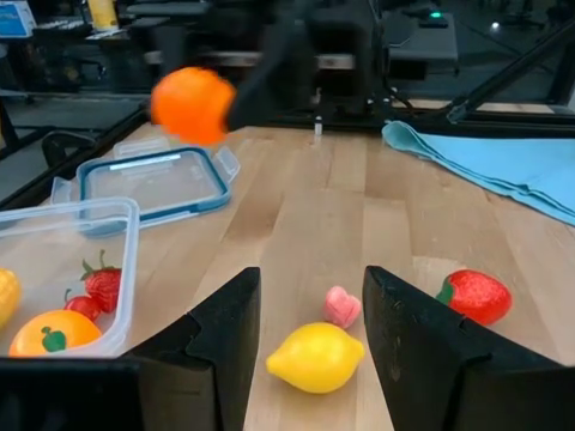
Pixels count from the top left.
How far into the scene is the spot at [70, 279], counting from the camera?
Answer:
It's roughly 34.5 cm from the lens.
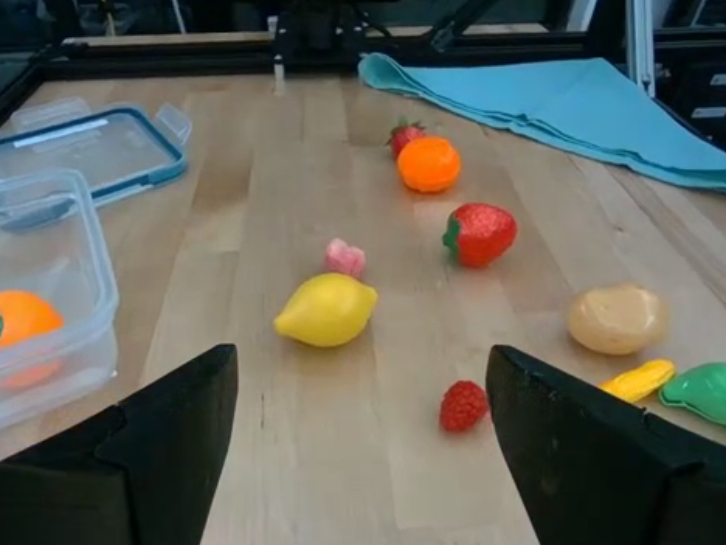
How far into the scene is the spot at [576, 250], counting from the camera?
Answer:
It's roughly 39.2 cm from the lens.
